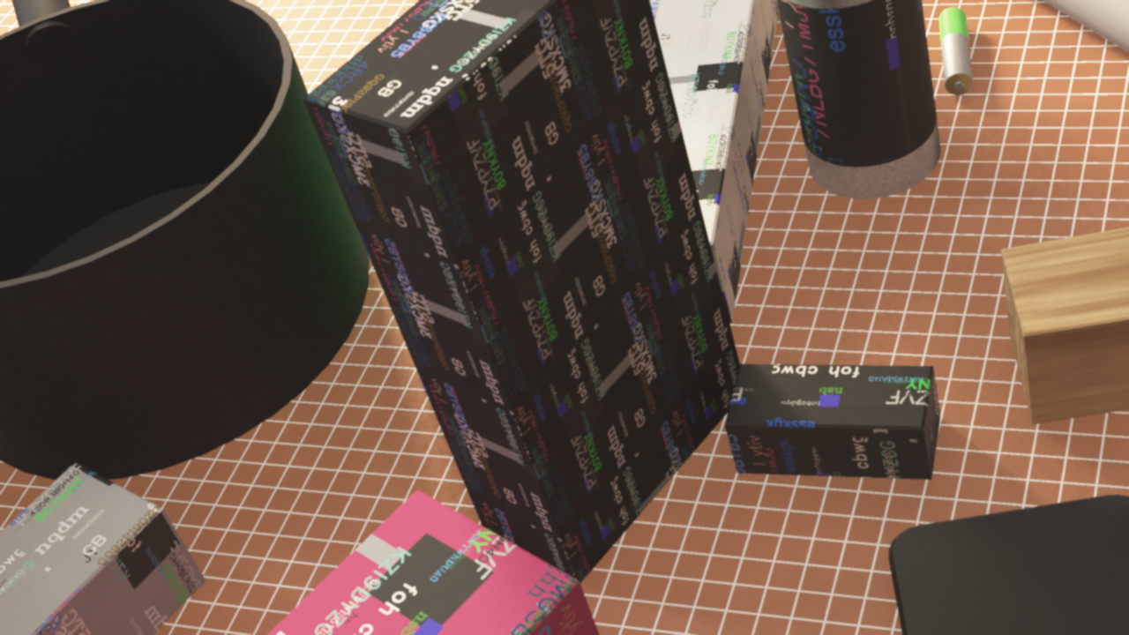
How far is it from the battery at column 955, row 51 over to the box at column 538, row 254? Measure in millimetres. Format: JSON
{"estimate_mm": 263}
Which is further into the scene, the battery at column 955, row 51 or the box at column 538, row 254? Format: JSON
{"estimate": "battery"}
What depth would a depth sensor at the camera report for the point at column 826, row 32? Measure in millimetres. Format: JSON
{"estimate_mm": 593}
